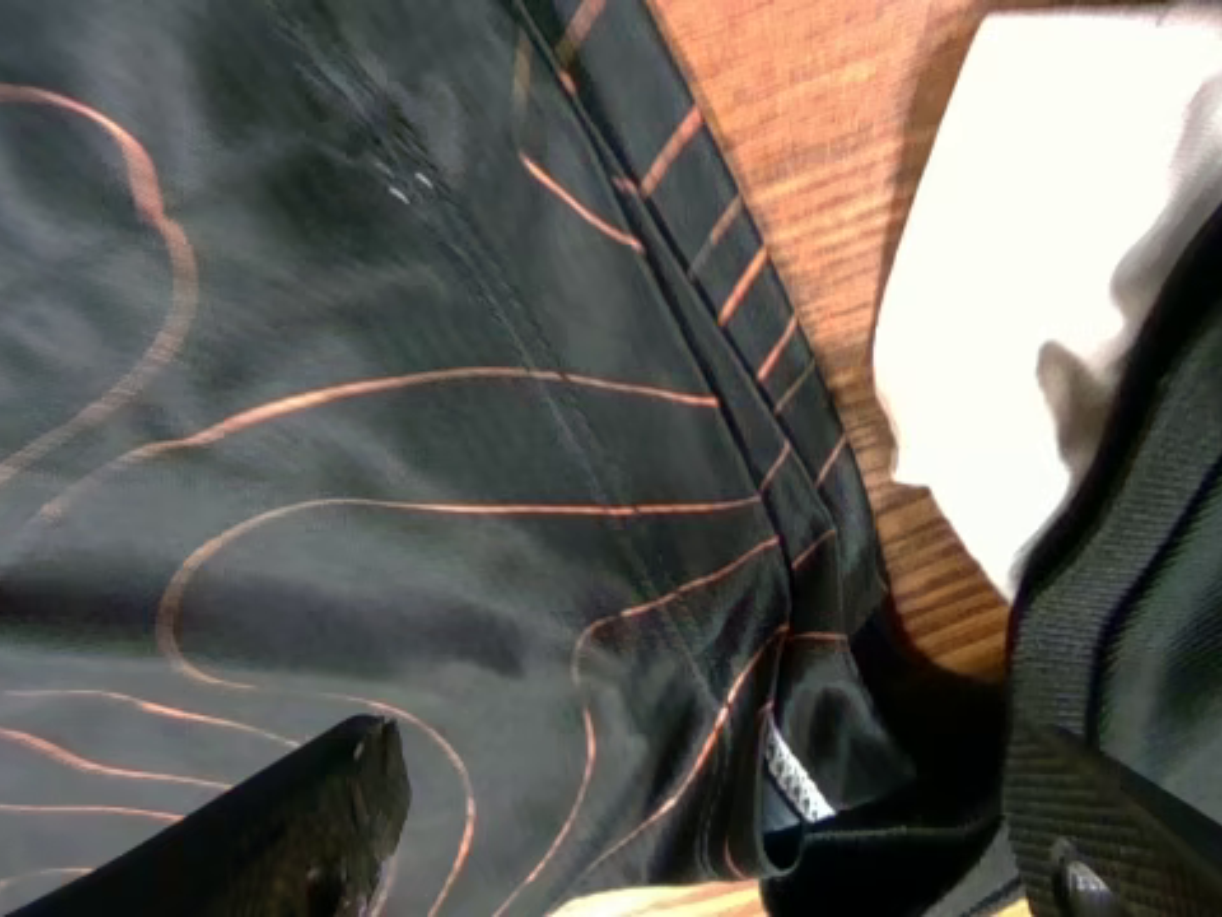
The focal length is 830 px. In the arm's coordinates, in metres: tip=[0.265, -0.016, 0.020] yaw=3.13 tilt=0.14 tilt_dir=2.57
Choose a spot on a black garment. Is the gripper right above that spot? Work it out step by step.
Black garment: at (375, 447)
Where the gripper would land: (680, 589)
Gap right in the picture ≈ -0.039 m
Gap up in the picture ≈ 0.026 m
Picture right, in the arm's axes = (cos(yaw), sin(yaw)) = (cos(3.13), sin(3.13)) = (-1.000, 0.012)
Picture up, in the arm's axes = (-sin(yaw), cos(yaw)) = (-0.012, -1.000)
Move = gap right * picture right + gap up * picture up = -0.039 * (-1.000, 0.012) + 0.026 * (-0.012, -1.000) = (0.039, -0.026) m
New position = tip + move = (0.265, -0.016) + (0.039, -0.026) = (0.304, -0.042) m
Length of the move = sqrt(0.039^2 + (-0.026)^2) = 0.047 m
Lined up (within 0.02 m)? 0.047 >= 0.02, so no
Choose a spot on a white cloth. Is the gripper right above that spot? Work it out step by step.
White cloth: at (1129, 110)
Where the gripper would land: (680, 589)
Gap right in the picture ≈ 0.048 m
Gap up in the picture ≈ 0.067 m
Picture right, in the arm's axes = (cos(yaw), sin(yaw)) = (cos(3.13), sin(3.13)) = (-1.000, 0.012)
Picture up, in the arm's axes = (-sin(yaw), cos(yaw)) = (-0.012, -1.000)
Move = gap right * picture right + gap up * picture up = 0.048 * (-1.000, 0.012) + 0.067 * (-0.012, -1.000) = (-0.049, -0.066) m
New position = tip + move = (0.265, -0.016) + (-0.049, -0.066) = (0.216, -0.082) m
Length of the move = sqrt((-0.049)^2 + (-0.066)^2) = 0.082 m
Lined up (within 0.02 m)? 0.082 >= 0.02, so no
